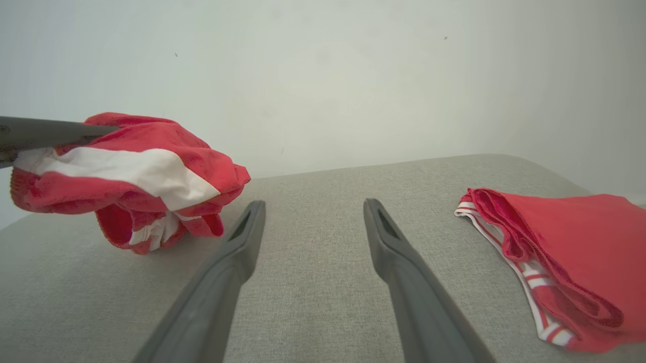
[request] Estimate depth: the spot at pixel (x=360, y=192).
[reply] 14.3 inches.
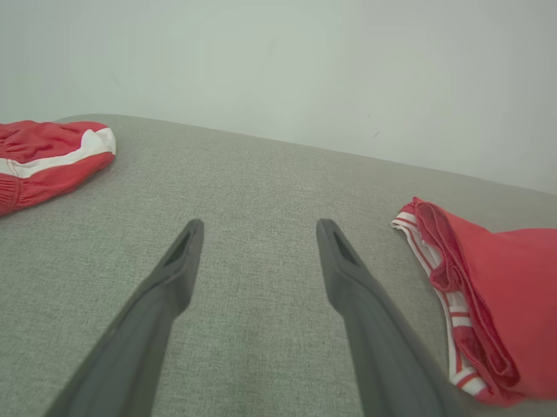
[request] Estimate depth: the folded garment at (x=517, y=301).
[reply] 8.3 inches.
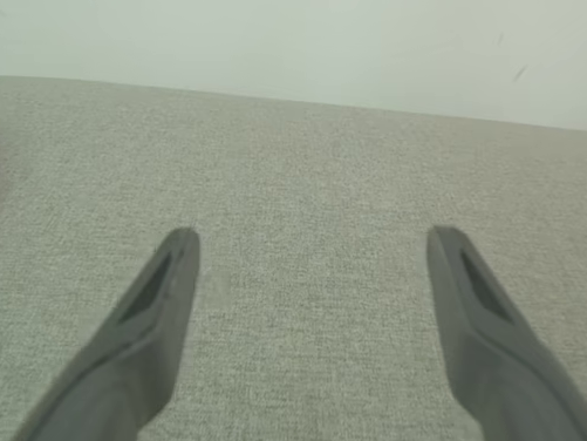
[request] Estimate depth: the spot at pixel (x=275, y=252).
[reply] 11.0 inches.
